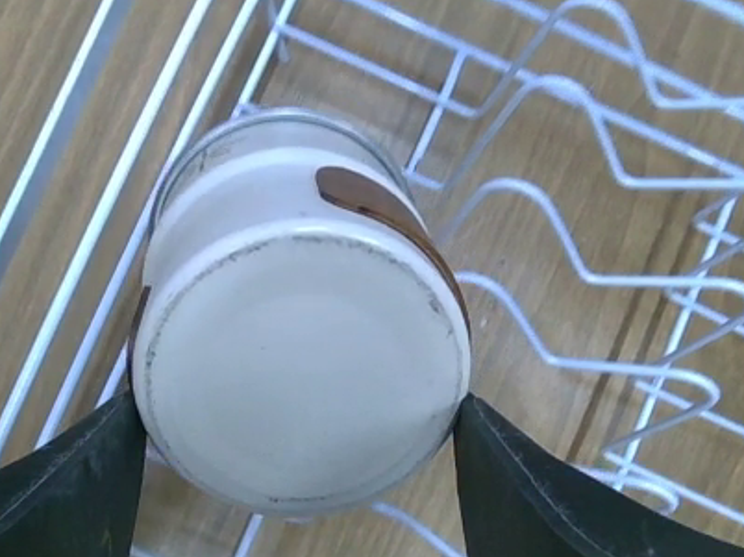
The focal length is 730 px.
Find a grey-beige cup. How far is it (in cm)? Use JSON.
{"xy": [300, 341], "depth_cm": 12.7}
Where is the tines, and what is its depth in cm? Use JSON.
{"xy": [572, 247], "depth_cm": 27.3}
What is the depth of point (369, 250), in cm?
12.0
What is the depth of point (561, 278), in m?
0.272
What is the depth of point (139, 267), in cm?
26.0
